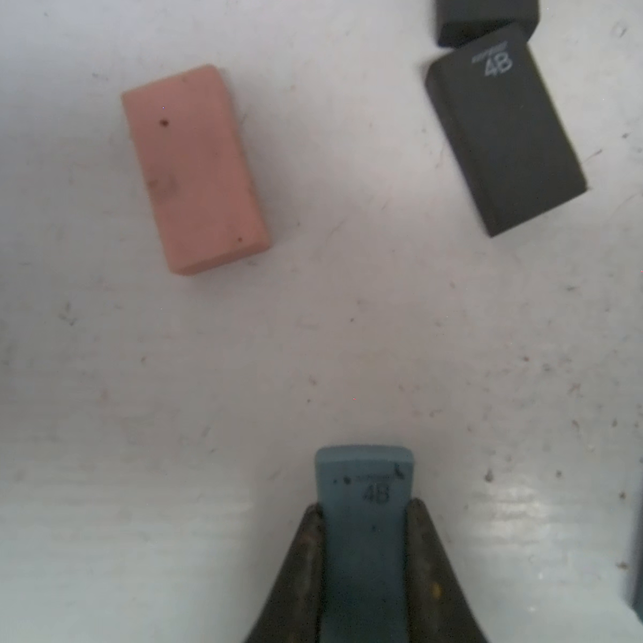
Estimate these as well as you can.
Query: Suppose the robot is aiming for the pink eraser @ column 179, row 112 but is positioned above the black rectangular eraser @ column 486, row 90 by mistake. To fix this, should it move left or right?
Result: Left.
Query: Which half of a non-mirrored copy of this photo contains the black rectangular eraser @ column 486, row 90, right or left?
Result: Right.
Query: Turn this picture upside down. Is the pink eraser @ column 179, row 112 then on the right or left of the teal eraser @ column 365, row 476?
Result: Right.
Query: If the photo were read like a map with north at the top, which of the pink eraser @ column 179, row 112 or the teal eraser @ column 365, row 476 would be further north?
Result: The pink eraser.
